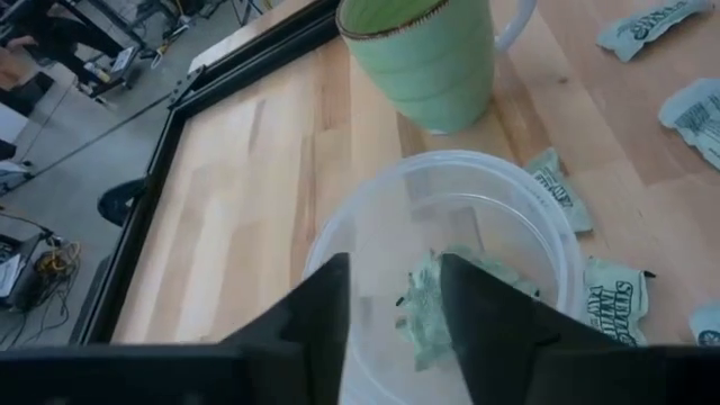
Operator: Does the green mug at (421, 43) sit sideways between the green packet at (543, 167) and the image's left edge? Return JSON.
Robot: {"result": "yes"}
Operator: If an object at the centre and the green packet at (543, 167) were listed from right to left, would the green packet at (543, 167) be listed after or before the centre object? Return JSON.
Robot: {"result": "before"}
